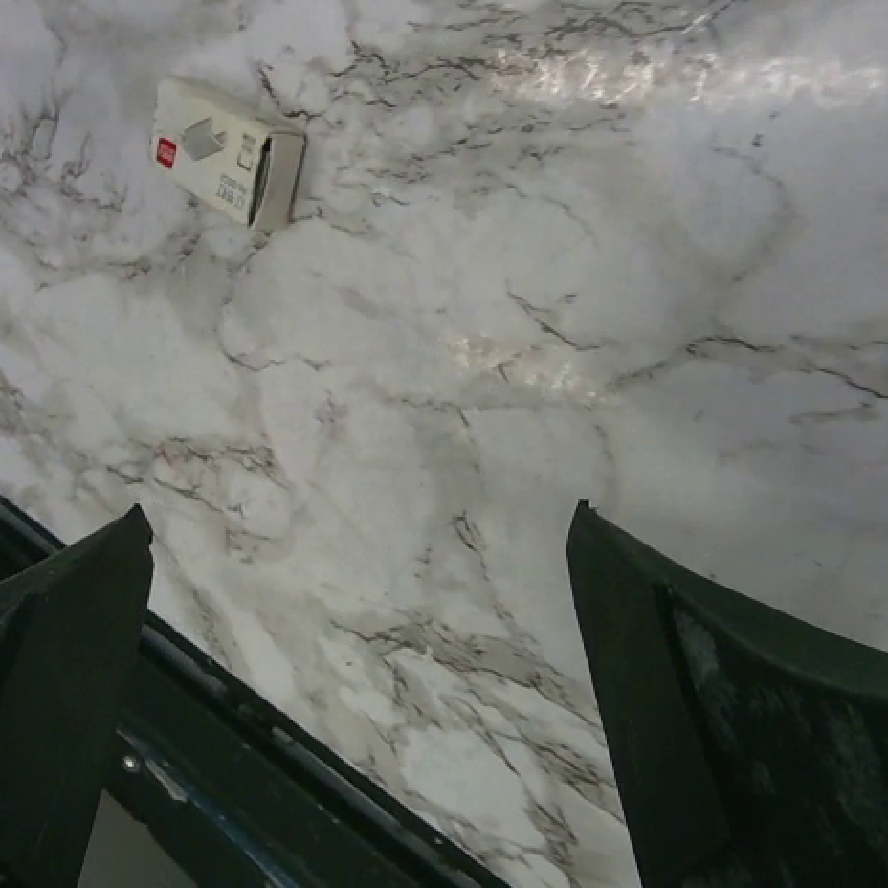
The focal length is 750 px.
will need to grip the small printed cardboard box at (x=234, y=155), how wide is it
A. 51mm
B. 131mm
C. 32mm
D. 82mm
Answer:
C
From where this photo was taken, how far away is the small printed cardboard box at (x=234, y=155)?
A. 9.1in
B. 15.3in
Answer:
A
